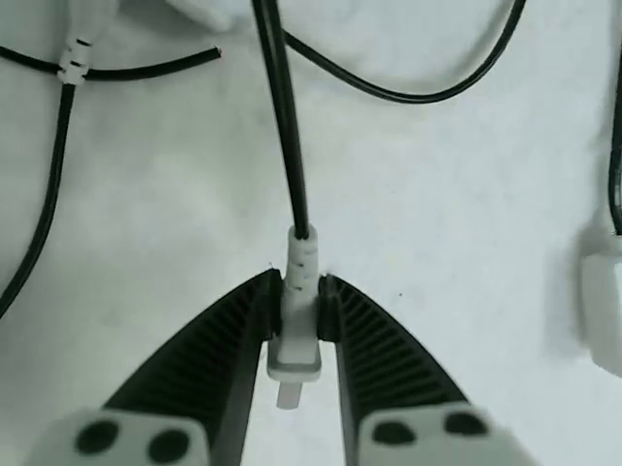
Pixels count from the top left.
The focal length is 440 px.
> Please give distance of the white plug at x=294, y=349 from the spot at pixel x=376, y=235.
6.4 centimeters
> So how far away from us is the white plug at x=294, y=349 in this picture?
13.2 centimeters
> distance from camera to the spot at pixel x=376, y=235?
17.8 centimeters
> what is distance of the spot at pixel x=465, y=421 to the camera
7.7 centimeters
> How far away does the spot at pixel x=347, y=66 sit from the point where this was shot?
16.5 centimeters
